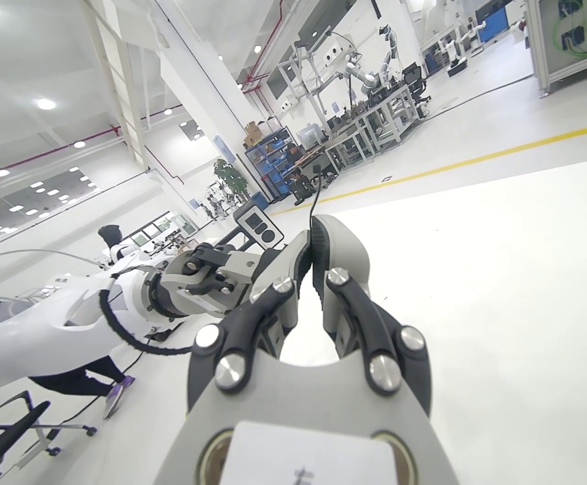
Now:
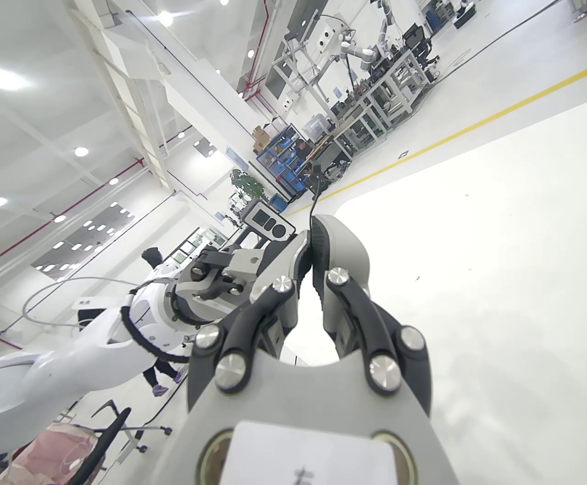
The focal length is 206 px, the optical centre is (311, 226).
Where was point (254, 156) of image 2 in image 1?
[243, 150]
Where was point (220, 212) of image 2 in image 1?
[195, 199]
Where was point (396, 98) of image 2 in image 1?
[388, 126]
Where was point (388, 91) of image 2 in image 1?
[382, 117]
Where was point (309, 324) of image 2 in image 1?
hidden
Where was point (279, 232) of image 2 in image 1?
[268, 236]
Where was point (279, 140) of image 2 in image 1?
[272, 140]
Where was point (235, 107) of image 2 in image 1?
[232, 97]
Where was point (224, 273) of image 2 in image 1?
[218, 271]
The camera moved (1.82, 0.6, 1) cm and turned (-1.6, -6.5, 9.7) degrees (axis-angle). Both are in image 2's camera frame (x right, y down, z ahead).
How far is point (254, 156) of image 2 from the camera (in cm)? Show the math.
Same point in image 1: (243, 150)
Lens distortion: small
Without the rotation = (243, 150) rotated by (1.6, 6.5, -9.7) degrees = (256, 156)
Shift in x = 256 − 254 = 2 px, too small to triangulate
Depth ≈ 502.6 cm
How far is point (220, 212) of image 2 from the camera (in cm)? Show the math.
Same point in image 1: (195, 199)
Lens distortion: small
Without the rotation = (195, 199) rotated by (1.6, 6.5, -9.7) degrees = (221, 212)
Shift in x = 221 − 220 = 1 px, too small to triangulate
Depth ≈ 696.6 cm
